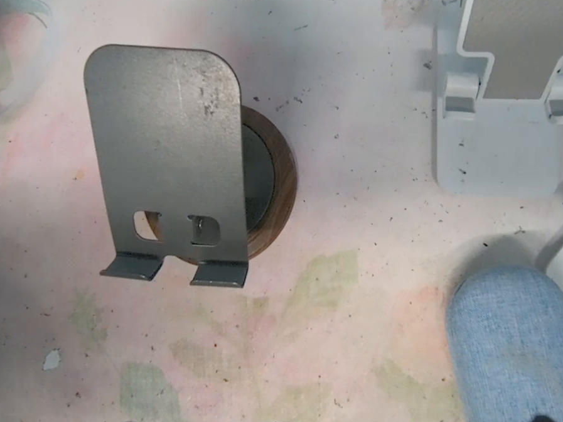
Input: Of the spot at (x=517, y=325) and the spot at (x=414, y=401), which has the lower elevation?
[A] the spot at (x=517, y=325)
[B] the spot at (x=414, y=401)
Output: [B] the spot at (x=414, y=401)
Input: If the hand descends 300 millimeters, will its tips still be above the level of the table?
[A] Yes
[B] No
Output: [B] No
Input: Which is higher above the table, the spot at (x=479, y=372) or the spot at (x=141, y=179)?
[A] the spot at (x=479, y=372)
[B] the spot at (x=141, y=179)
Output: [B] the spot at (x=141, y=179)
